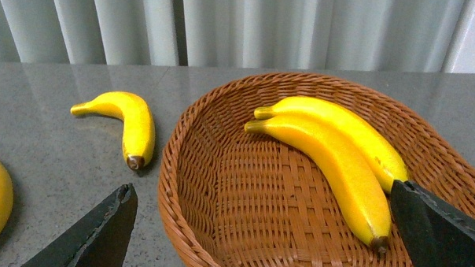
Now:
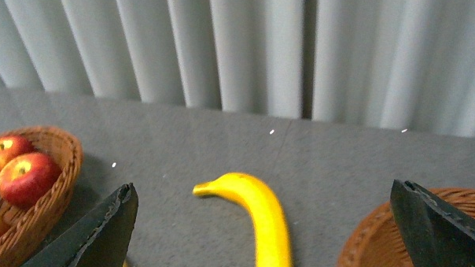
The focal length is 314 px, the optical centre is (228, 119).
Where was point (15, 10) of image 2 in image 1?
out of view
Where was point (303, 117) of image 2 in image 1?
[180, 65]
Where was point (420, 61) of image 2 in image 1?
[264, 8]
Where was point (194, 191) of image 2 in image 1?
[72, 111]
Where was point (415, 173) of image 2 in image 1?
hidden
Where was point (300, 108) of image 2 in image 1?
[177, 56]
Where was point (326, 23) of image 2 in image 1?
out of view
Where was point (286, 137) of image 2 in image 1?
[164, 77]
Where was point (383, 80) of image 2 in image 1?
[240, 27]
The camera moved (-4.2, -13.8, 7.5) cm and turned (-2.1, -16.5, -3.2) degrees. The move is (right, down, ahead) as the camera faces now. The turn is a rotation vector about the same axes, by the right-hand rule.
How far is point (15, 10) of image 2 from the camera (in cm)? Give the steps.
Match in image 1: out of view, so can't triangulate
Estimated depth ≈ 67.8 cm
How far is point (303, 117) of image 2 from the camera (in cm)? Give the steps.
Match in image 1: (180, 65)
Lens distortion: small
With the camera's turn undone = (180, 65) rotated by (2.1, 16.5, 3.2) degrees = (274, 53)
Shift in y = 53 − 117 = -64 px
Pixels from centre = 53 − 119 = -66 px
Depth = (focal length × move down − pixels from centre × move ahead) ÷ shift = (314 × (-13.8) − (-66) × 7.5) ÷ (-64) = (-4333.2 − (-495)) ÷ (-64) = -3838.2 ÷ (-64) = 60.0 cm
